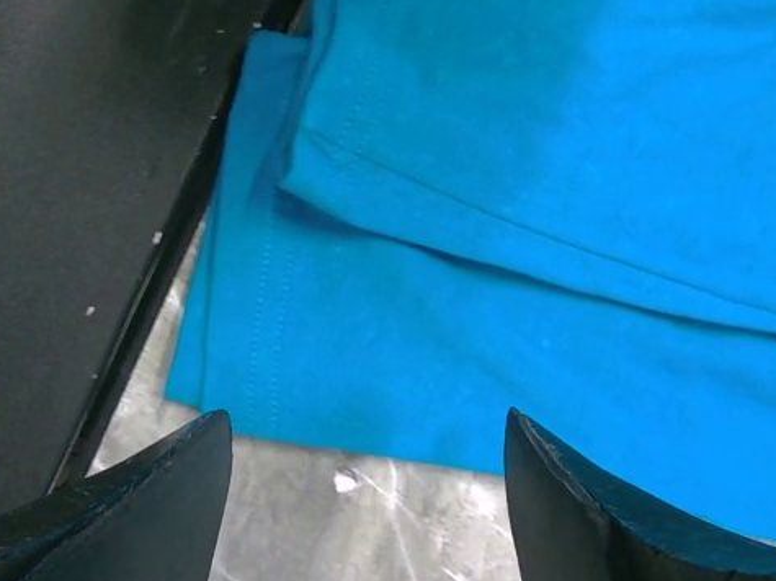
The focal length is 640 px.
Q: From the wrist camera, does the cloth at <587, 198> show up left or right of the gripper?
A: Going by the photo, right.
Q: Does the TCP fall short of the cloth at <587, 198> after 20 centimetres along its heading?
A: No
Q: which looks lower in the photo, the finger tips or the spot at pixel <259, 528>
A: In the photo, the spot at pixel <259, 528> appears lower than the finger tips.
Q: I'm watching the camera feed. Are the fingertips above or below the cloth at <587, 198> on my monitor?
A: In the frame, the fingertips are below the cloth at <587, 198>.
